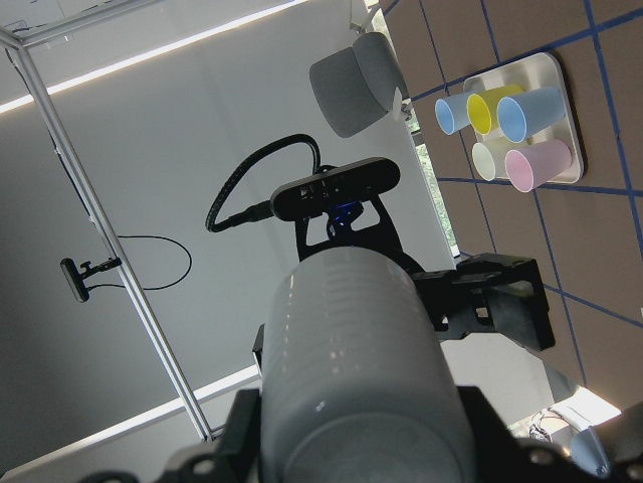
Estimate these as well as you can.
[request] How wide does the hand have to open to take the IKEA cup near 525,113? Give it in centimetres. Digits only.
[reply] 6.3
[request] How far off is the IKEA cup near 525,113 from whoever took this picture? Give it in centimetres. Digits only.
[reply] 71.7
